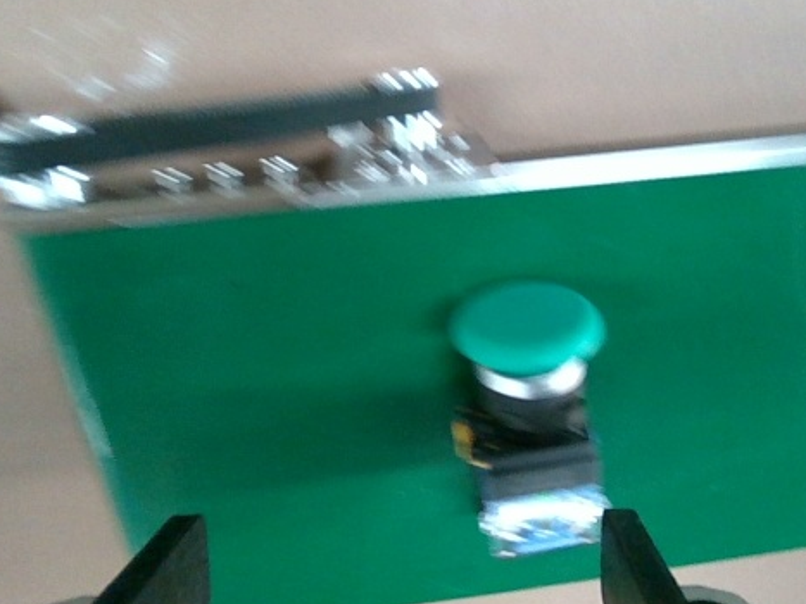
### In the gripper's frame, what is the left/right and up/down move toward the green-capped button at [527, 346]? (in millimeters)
31 millimeters right, 40 millimeters up.

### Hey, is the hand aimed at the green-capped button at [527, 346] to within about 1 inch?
Nope.

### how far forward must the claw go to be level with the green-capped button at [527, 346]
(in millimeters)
~26 millimeters.

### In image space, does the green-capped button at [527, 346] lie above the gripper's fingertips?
Yep.

